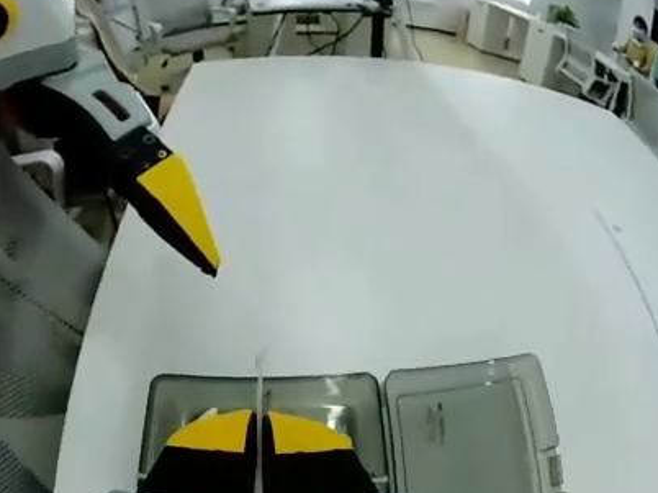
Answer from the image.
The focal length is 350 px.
Q1. Out of the spot at column 243, row 348 and the spot at column 200, row 87, which one is the farther away?
A1. spot at column 200, row 87

Q2. What's the depth of the spot at column 338, row 5 in this frame (m)?
A2. 0.596

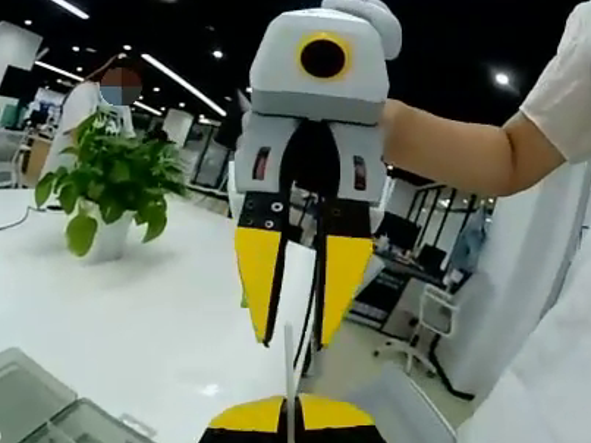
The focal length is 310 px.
Q3. Out of the spot at column 382, row 245 and the spot at column 151, row 258, which one is the farther away?
A3. spot at column 382, row 245

Q4. What's the depth of the spot at column 452, row 415 in this frame (m)?
A4. 1.653

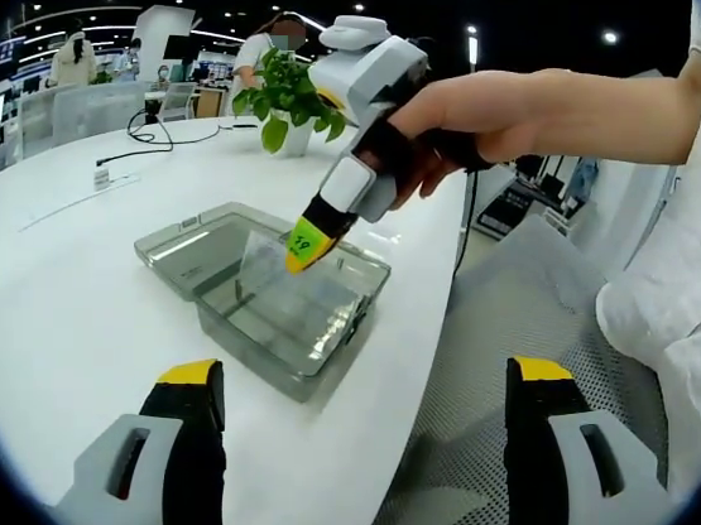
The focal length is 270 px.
Q5. Out of the spot at column 532, row 271 and the spot at column 297, row 215, which one is the farther away?
A5. spot at column 297, row 215

Q6. What's the depth of the spot at column 176, row 338 in this frame (m)?
A6. 0.188

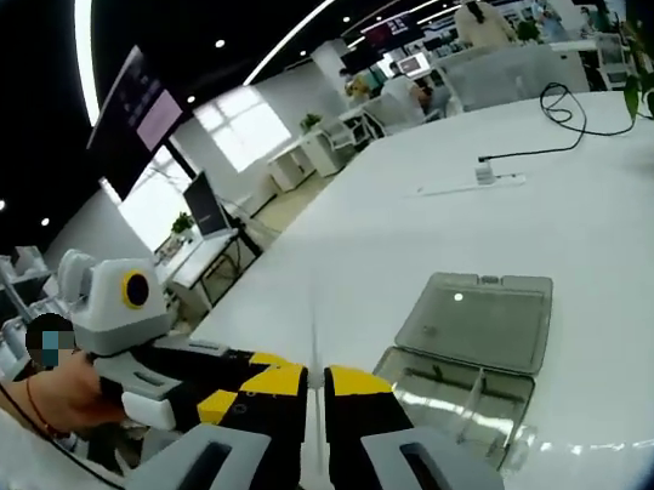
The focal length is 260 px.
Q7. Out of the spot at column 234, row 112 and the spot at column 346, row 137, which one is the farther away?
A7. spot at column 234, row 112

Q8. What's the depth of the spot at column 268, row 187 in this frame (m)?
A8. 5.208

